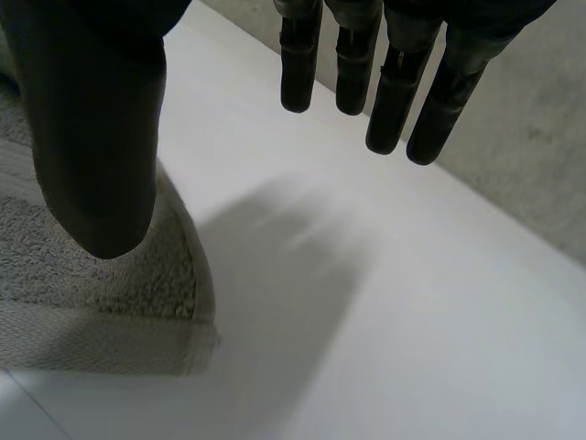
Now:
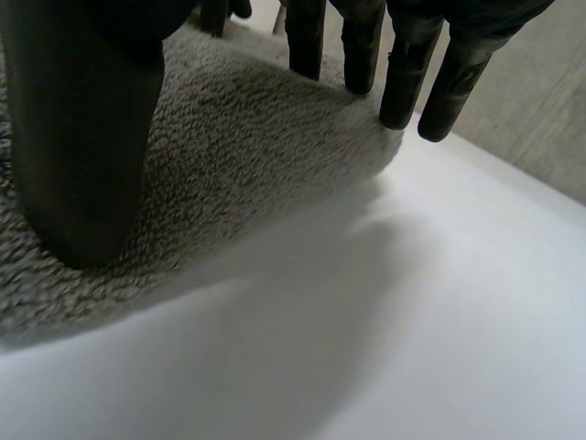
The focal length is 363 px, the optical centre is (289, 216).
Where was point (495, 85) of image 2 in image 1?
out of view
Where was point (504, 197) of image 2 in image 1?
[234, 65]
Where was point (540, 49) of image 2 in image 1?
out of view
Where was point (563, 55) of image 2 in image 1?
out of view
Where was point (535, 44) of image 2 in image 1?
out of view
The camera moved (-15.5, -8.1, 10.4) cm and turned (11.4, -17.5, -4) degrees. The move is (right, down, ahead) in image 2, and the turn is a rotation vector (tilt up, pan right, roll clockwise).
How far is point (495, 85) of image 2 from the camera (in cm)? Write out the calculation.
Same point in image 1: out of view, so can't triangulate
Estimated depth ≈ 52.6 cm
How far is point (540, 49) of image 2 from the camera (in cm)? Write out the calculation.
Same point in image 1: out of view, so can't triangulate
Estimated depth ≈ 48.3 cm
